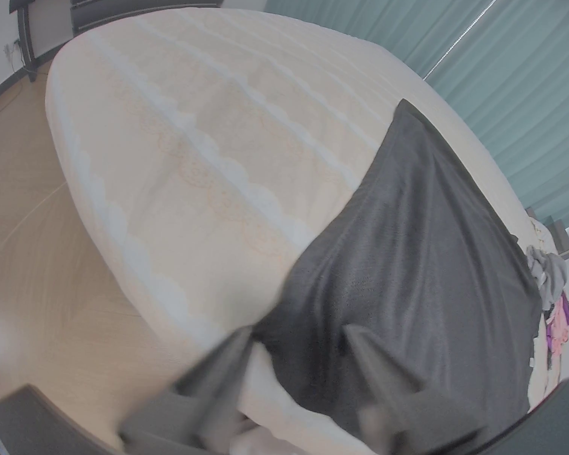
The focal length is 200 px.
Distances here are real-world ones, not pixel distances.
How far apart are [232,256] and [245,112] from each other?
4.80 inches

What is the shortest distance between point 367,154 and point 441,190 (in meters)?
0.128

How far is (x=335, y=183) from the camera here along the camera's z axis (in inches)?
5.88

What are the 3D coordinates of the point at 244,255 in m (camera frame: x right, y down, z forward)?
(-0.022, 0.015, 0.106)

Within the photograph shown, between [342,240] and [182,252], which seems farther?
[342,240]

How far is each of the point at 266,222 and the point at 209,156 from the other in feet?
0.195

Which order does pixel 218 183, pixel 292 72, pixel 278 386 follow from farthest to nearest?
pixel 292 72, pixel 218 183, pixel 278 386

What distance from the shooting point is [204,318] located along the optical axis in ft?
0.295

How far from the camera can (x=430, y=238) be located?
158 millimetres

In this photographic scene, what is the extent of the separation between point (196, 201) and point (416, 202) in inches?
7.69

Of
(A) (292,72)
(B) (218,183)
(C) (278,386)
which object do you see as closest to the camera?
(C) (278,386)

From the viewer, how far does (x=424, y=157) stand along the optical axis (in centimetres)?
21.5

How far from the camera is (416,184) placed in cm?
18.6

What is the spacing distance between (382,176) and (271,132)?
110 mm

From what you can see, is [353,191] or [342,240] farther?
[353,191]

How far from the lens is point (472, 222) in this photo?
212 millimetres

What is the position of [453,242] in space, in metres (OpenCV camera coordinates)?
(0.188, 0.016, 0.172)

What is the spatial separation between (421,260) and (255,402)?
0.513 feet

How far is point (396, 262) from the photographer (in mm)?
131

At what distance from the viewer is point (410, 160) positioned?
20.3cm

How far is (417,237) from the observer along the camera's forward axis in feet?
0.492

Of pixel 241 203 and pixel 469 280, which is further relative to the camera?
pixel 469 280

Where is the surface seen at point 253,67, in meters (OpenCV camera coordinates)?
(-0.038, -0.183, 0.187)
